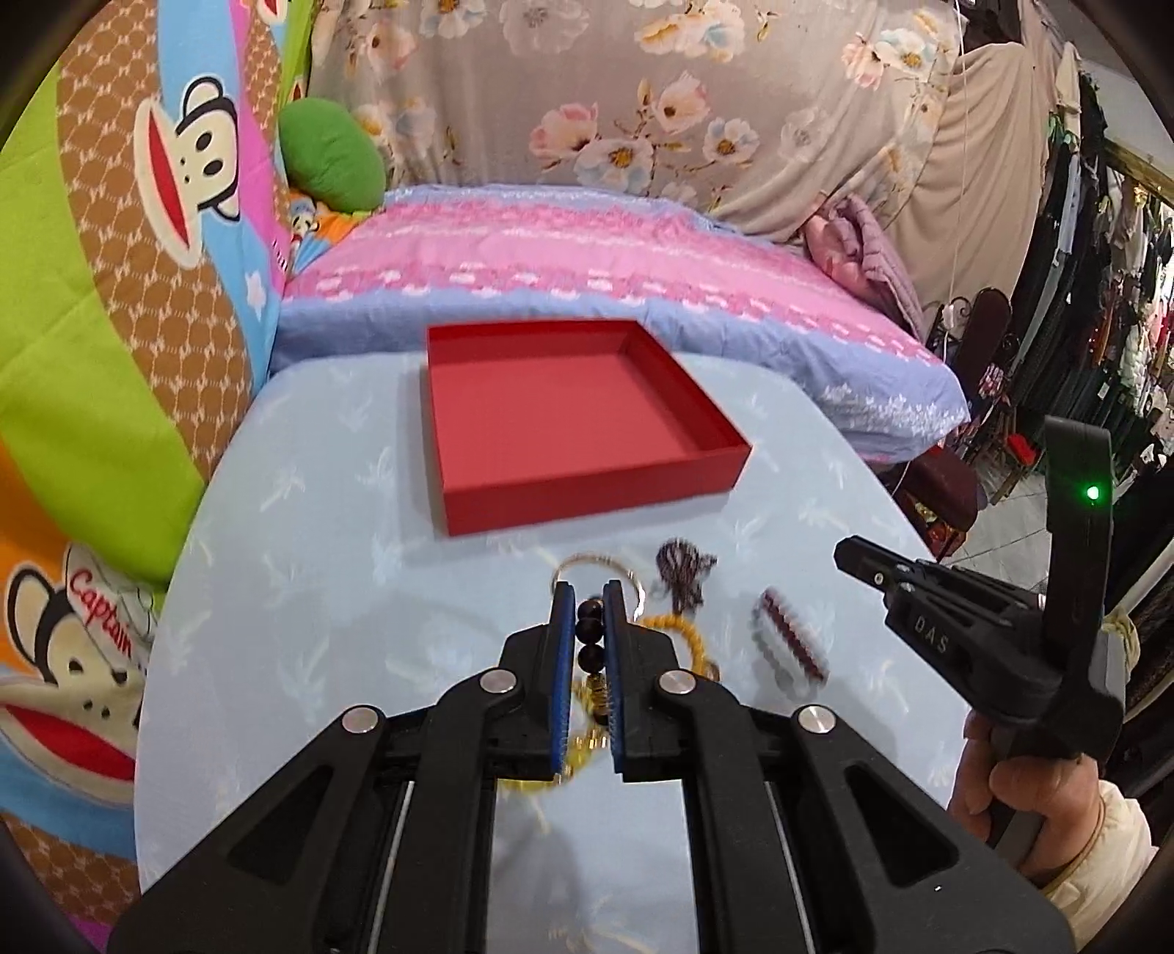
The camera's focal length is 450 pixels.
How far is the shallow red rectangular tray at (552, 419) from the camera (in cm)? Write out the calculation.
Actual size ≈ 25.4 cm
Edges: (433, 432), (703, 392)
Apparent size = sqrt((703 - 433)^2 + (432 - 392)^2) = 273 px
Depth = focal length * actual size / apparent size = 450 * 25.4 / 273 = 41.9 cm
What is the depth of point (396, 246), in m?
0.648
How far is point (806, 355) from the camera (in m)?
0.626
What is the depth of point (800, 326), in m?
0.672
